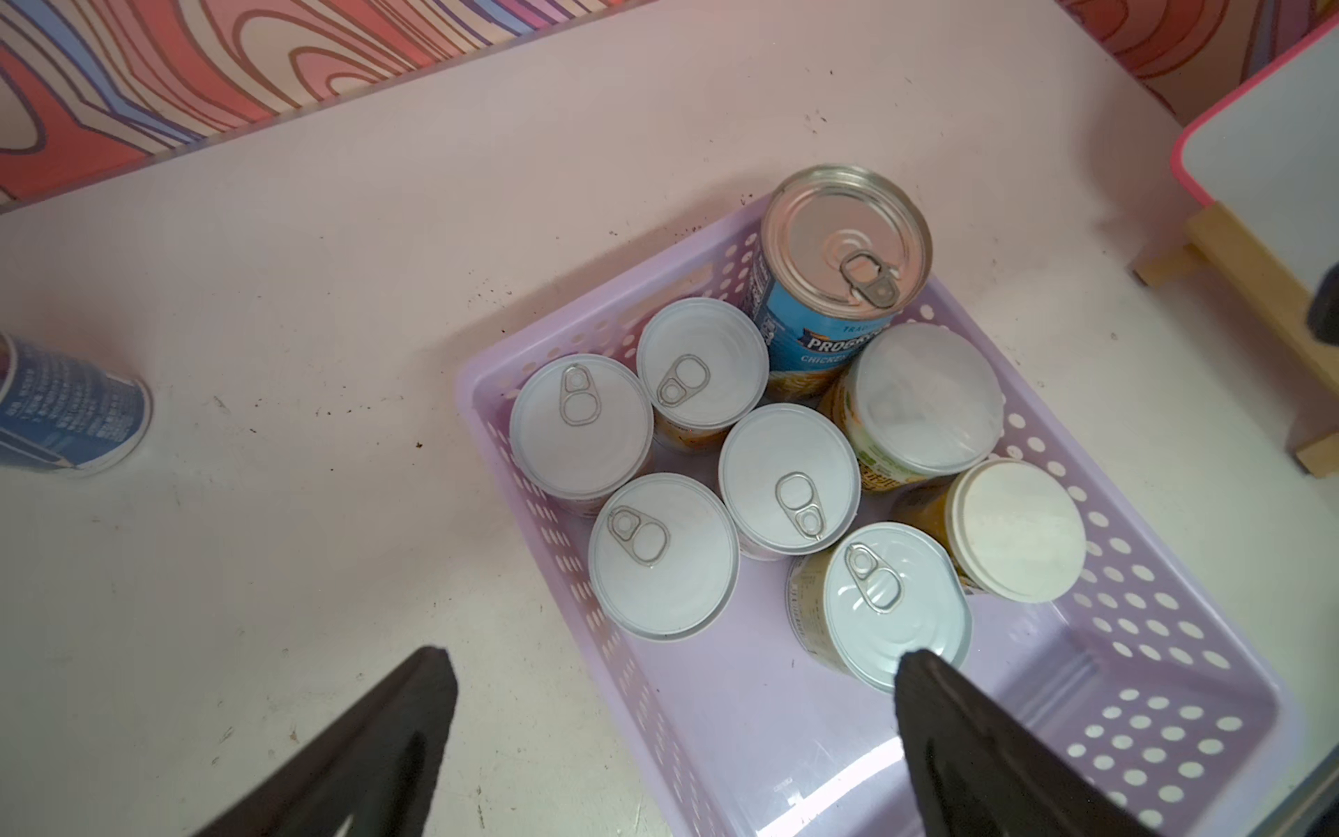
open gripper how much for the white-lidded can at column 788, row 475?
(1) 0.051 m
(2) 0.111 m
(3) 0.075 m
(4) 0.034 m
3
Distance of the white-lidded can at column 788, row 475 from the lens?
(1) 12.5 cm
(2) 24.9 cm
2
